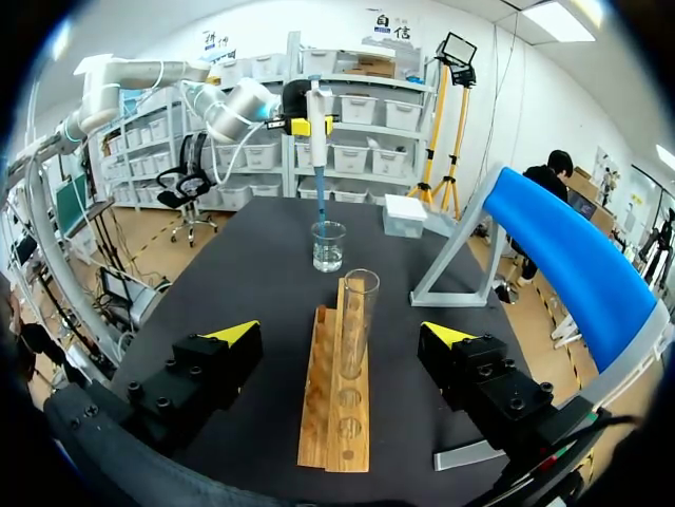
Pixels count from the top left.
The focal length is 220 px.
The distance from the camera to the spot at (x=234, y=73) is 134 centimeters.
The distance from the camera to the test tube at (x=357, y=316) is 14 centimeters.
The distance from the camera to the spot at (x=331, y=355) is 28 centimeters.
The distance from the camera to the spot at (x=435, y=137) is 147 centimeters.
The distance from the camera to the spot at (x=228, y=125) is 42 centimeters.
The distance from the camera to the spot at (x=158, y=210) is 227 centimeters.
